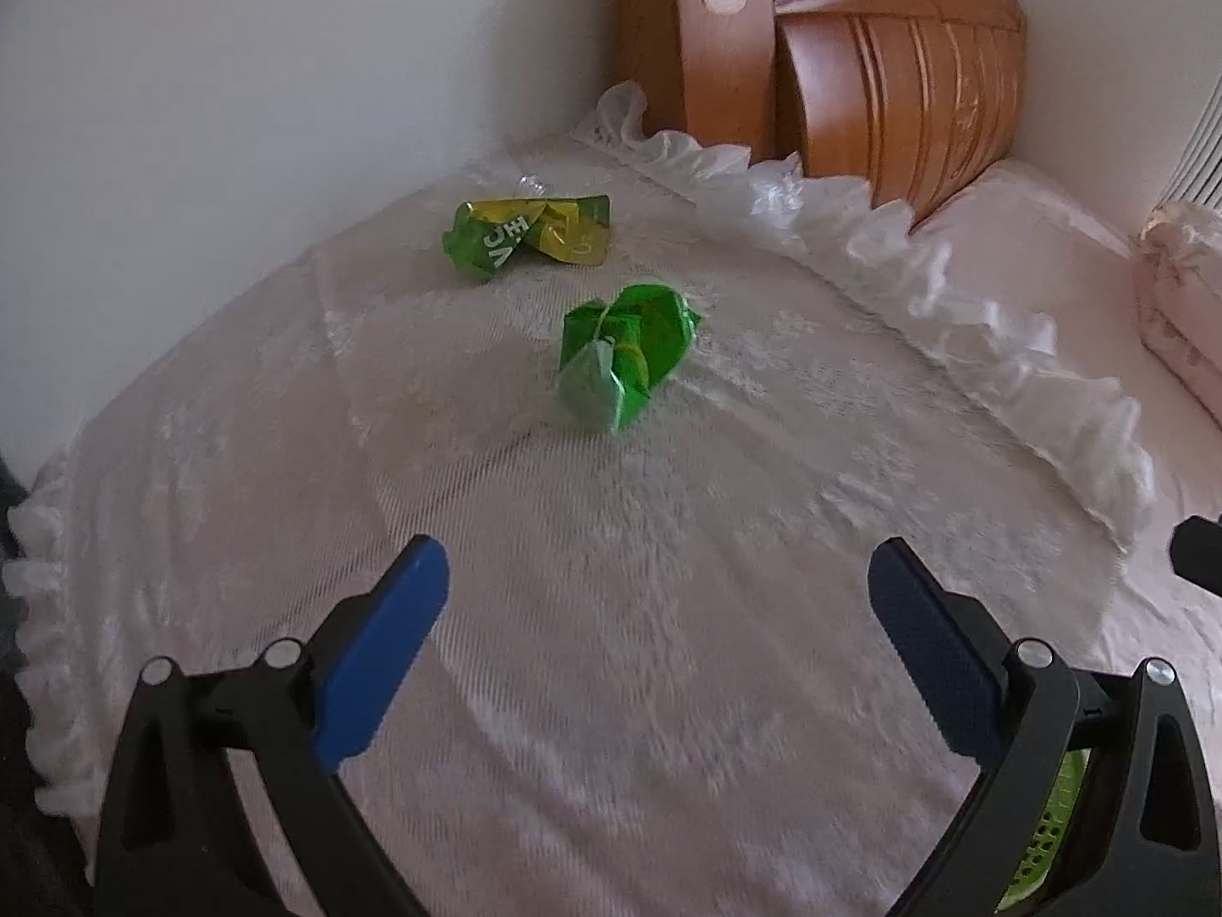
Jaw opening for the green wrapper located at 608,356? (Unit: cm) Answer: 5.7 centimetres.
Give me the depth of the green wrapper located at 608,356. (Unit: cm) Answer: 19.7 centimetres.
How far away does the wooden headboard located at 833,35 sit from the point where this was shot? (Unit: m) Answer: 0.460 metres.
